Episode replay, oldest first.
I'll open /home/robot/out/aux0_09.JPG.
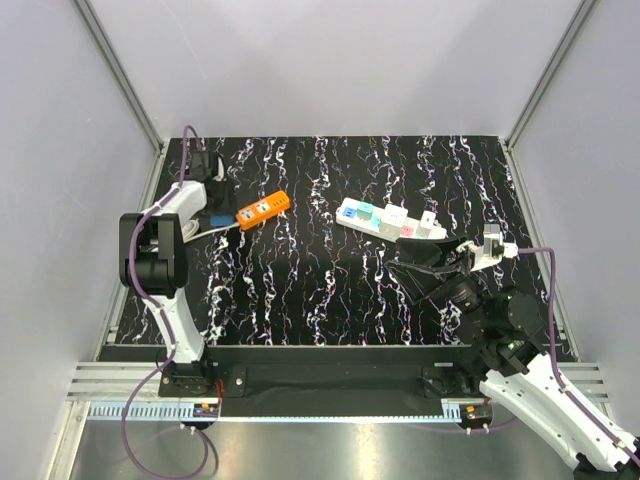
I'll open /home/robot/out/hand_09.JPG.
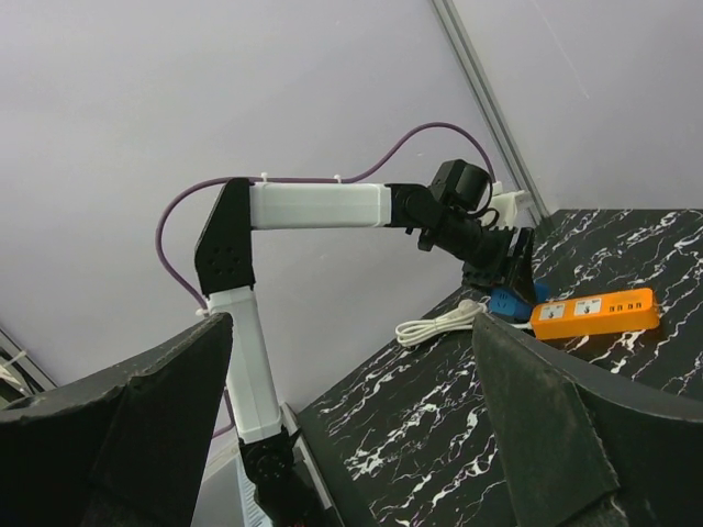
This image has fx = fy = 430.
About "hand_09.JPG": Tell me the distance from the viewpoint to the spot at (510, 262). Roughly 62cm
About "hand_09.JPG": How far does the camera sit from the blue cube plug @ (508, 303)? Roughly 65cm
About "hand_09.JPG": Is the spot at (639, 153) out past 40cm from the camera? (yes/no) Yes
